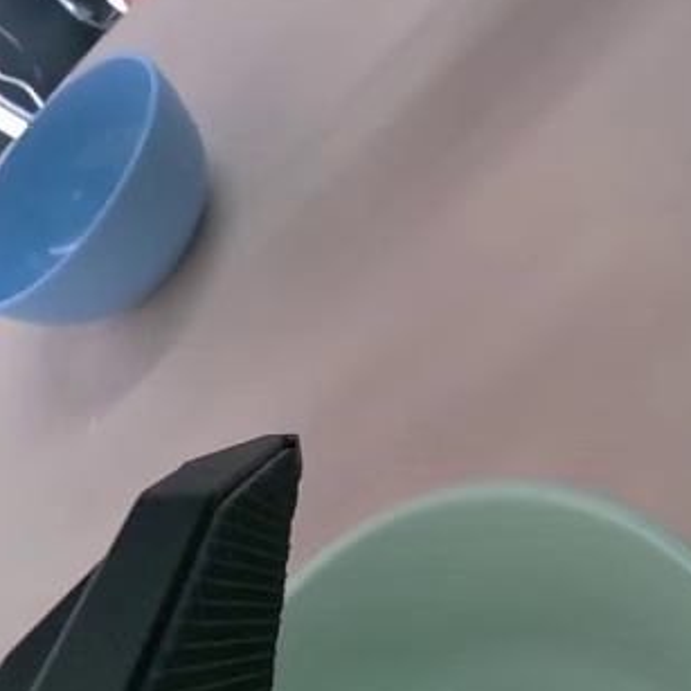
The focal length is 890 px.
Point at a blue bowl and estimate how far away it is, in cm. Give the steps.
Pixel: (113, 244)
Edges: (6, 313), (180, 100)
Apparent span = sqrt((180 - 6)^2 + (313 - 100)^2) = 275 px
Physical span: about 11.6 cm
Depth = focal length * physical span / apparent span = 890 * 11.6 / 275 = 37.5 cm
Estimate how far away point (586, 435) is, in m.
0.237
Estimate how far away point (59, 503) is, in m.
0.380
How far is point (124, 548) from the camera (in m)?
0.071
